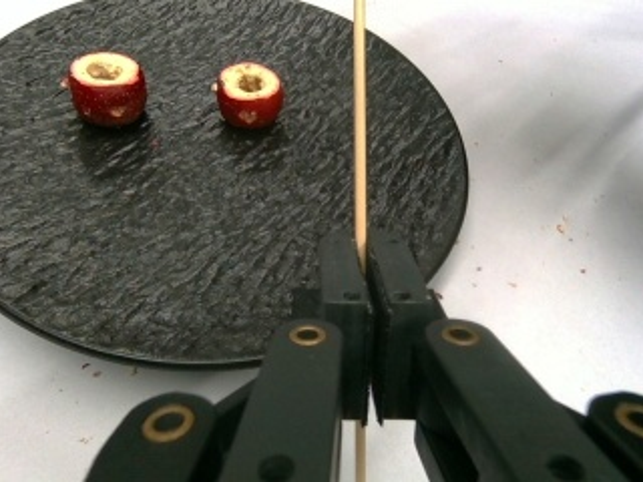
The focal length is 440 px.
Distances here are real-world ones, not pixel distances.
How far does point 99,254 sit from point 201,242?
34mm

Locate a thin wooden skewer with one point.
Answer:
(360, 121)

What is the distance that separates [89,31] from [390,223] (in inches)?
6.61

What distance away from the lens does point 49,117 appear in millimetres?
175

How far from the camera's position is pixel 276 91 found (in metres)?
0.189

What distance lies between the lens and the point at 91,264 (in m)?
0.141

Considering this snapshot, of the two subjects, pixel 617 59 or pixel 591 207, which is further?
pixel 617 59

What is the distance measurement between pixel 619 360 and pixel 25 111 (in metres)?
0.256

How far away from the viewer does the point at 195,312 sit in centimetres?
13.7

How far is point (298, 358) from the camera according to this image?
0.066 m

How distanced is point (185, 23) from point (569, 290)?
0.223 meters

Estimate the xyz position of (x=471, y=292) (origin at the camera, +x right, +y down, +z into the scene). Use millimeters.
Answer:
(61, 21, 178)

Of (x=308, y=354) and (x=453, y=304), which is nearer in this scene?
(x=308, y=354)

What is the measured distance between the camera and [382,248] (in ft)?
0.311

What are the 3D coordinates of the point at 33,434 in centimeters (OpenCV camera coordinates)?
(-8.5, 5.7, 12.5)

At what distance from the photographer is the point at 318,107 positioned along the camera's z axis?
0.210 meters

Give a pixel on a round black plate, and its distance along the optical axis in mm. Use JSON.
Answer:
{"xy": [189, 231], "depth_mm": 161}

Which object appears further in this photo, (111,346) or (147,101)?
(147,101)

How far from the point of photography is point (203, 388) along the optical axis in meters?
0.139
